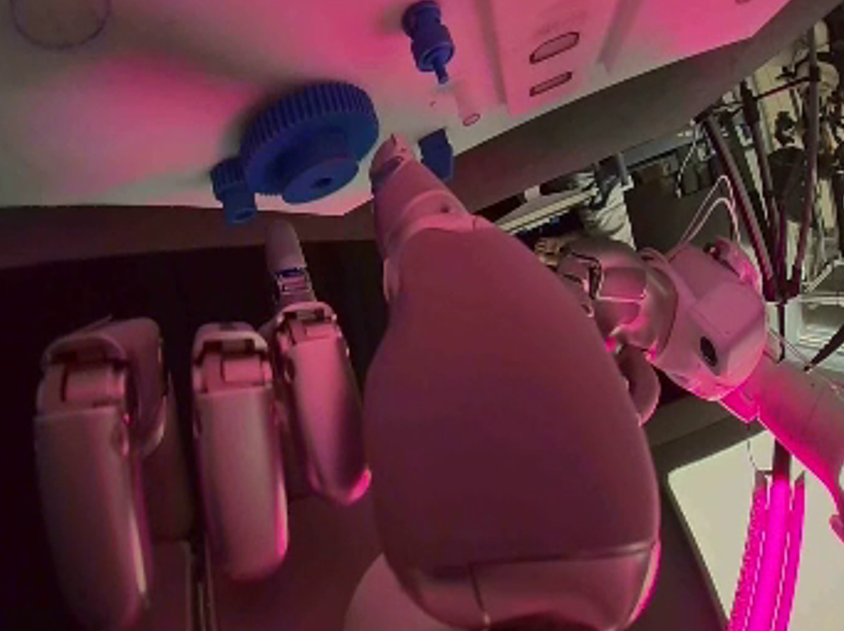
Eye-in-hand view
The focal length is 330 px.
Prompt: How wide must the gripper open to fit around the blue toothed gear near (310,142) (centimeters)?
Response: Around 5.5 centimetres, I'd say.

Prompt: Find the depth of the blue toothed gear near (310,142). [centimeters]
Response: 12.4 centimetres.

